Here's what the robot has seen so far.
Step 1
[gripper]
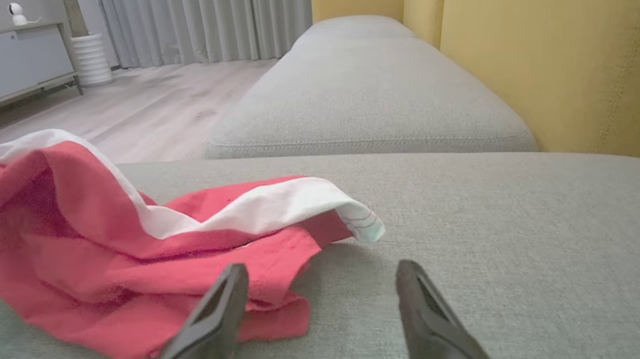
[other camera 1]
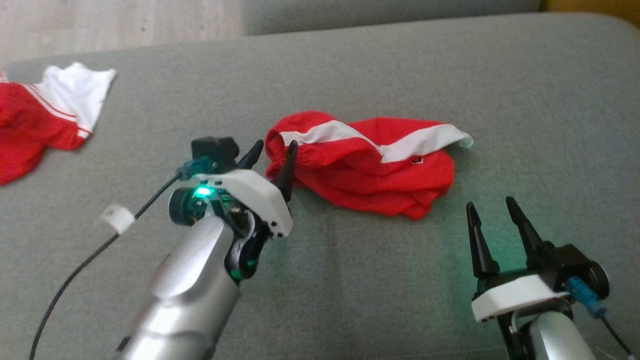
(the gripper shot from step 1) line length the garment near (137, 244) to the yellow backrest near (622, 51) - 23 in
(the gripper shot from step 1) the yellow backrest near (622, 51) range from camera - 19 in
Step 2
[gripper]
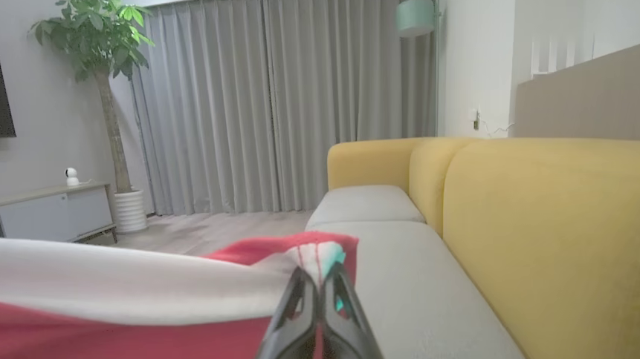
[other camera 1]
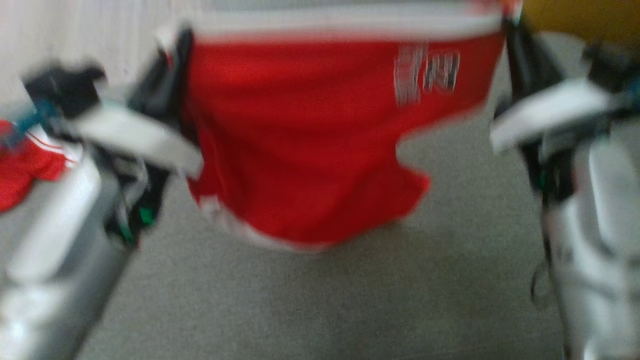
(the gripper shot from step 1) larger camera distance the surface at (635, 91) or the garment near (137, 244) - The surface at (635, 91)
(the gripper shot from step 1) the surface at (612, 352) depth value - 6 in
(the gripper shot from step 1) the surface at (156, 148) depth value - 65 in
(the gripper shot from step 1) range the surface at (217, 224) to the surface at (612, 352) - 8 in
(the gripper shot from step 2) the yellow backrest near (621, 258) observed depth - 17 in
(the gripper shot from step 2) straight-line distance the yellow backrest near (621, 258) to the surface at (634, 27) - 49 in
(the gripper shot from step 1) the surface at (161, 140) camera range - 68 in
